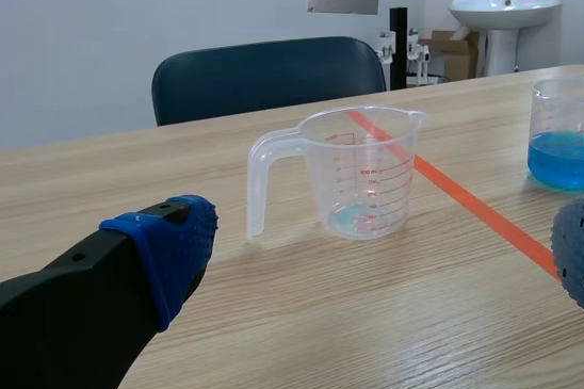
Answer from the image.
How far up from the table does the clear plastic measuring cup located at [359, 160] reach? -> 87mm.
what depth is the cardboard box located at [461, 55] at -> 2238mm.
